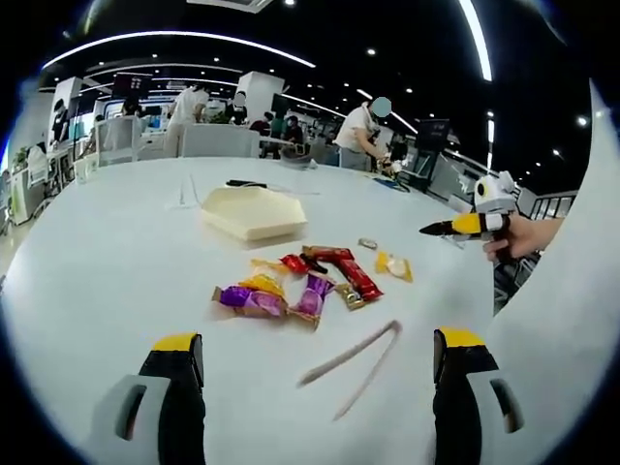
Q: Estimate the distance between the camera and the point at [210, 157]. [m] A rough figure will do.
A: 0.87
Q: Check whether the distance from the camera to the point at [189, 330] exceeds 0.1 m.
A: yes
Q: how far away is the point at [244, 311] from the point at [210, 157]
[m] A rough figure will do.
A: 0.94
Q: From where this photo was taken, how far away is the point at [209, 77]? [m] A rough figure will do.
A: 3.83
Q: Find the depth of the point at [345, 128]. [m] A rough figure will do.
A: 1.48
